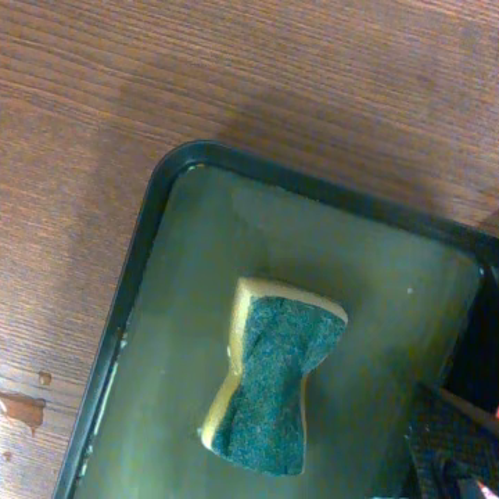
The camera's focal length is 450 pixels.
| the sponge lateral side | right |
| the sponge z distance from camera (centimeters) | 21.7 |
